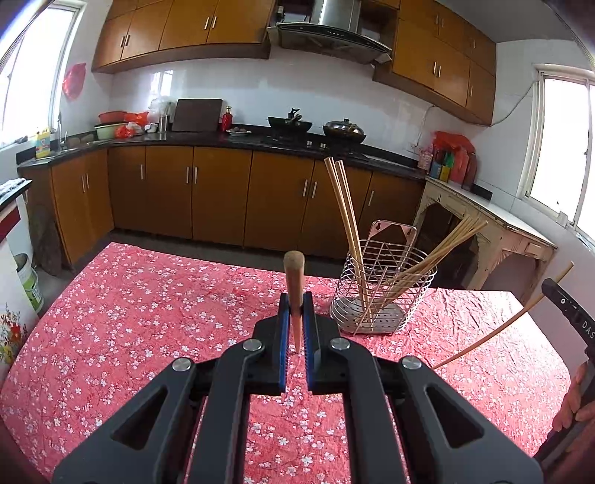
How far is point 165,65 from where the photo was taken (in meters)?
1.333

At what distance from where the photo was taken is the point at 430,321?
385 mm

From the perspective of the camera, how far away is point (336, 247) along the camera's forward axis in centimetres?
161.6

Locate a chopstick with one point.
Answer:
(294,276)

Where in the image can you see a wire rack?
(382, 294)

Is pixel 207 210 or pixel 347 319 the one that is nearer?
pixel 347 319

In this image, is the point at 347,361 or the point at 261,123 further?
the point at 261,123

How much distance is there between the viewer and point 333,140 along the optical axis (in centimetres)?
150.3

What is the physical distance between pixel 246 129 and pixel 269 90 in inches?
15.00

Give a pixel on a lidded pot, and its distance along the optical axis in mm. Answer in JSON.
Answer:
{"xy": [343, 130], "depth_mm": 1397}

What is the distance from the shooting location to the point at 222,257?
150.4 centimetres

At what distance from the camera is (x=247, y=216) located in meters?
1.470

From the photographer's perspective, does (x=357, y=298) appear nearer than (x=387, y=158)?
Yes

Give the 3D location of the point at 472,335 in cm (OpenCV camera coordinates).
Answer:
(37.7, 20.0, 35.3)

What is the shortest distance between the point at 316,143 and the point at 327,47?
0.806 metres

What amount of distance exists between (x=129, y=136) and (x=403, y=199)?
2.161 meters

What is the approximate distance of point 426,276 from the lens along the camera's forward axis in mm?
314

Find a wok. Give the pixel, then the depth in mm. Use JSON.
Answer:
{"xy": [290, 125], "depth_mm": 1338}

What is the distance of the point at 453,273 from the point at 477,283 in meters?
0.440

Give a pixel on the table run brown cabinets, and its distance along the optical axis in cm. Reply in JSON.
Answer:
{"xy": [208, 194], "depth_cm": 137.7}

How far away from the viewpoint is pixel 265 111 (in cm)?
164.0

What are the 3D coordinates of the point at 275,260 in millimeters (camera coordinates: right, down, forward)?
(-147, 129, 1595)
